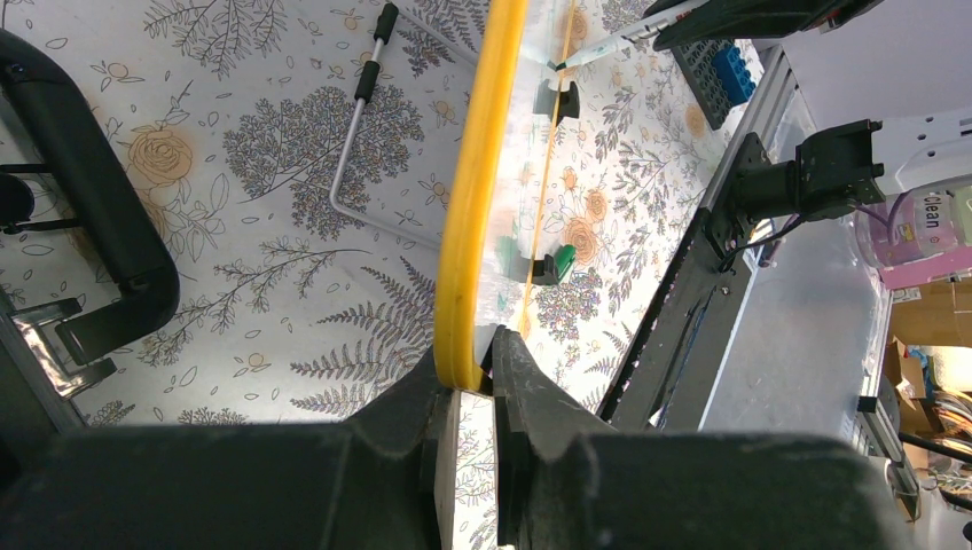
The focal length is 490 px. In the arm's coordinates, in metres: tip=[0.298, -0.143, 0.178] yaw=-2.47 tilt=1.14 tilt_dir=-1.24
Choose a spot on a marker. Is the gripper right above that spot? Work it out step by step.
Marker: at (645, 29)
Where the gripper would land: (312, 350)
Gap right in the image ≈ 0.125 m
Gap up in the image ≈ 0.172 m
Image right, in the arm's axes = (cos(yaw), sin(yaw)) = (cos(-2.47), sin(-2.47)) = (-0.783, -0.622)
Image up, in the arm's axes = (-sin(yaw), cos(yaw)) = (0.622, -0.783)
Move = gap right × image right + gap up × image up = 0.125 × (-0.783, -0.622) + 0.172 × (0.622, -0.783) = (0.009, -0.212) m
New position = tip + move = (0.298, -0.143) + (0.009, -0.212) = (0.307, -0.355) m
Length of the move = √(0.009² + (-0.212)²) = 0.212 m
Lined up (within 0.02 m)? 0.212 ≥ 0.02, so no
